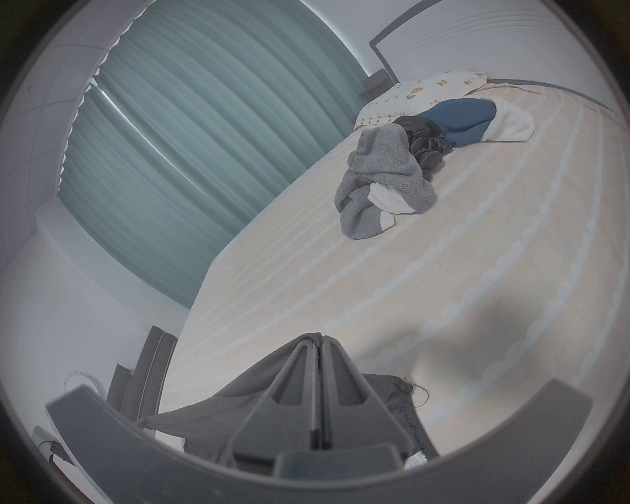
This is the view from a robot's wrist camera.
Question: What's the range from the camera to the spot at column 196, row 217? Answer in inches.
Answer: 55.4 inches.

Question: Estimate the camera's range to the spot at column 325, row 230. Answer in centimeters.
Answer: 42.3 centimeters.

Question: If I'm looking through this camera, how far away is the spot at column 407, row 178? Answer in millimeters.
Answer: 238 millimeters.

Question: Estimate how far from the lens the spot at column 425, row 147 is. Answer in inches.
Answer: 11.5 inches.

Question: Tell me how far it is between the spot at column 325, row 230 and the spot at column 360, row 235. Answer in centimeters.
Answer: 12.4 centimeters.

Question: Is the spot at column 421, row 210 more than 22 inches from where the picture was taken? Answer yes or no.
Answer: No.

